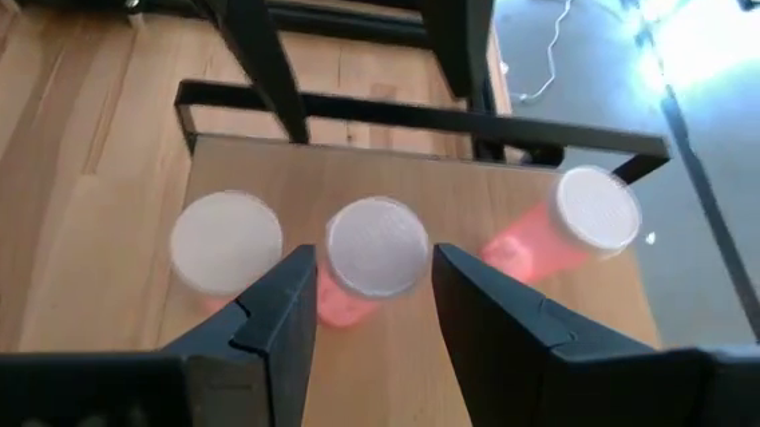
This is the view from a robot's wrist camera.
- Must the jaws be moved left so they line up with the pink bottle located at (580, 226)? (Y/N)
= N.
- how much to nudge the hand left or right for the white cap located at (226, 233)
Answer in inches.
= left: 1.5
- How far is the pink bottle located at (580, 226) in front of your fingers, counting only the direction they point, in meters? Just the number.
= 0.020
